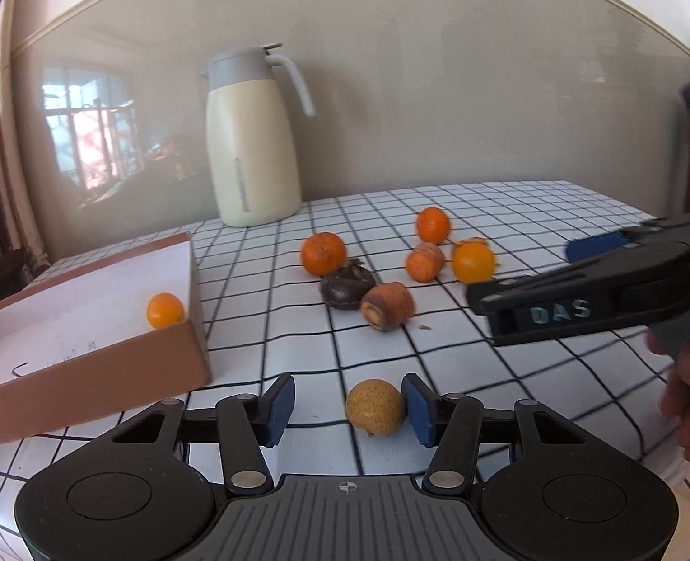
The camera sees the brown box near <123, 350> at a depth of 15.6 centimetres.
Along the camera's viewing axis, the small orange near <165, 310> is 23.6 centimetres out.
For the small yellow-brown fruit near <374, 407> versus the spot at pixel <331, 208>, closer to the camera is the small yellow-brown fruit near <374, 407>.
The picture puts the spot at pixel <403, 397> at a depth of 14.0 centimetres.
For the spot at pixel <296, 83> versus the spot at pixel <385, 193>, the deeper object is the spot at pixel <385, 193>.
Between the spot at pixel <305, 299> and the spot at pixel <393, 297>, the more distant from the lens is the spot at pixel <305, 299>.
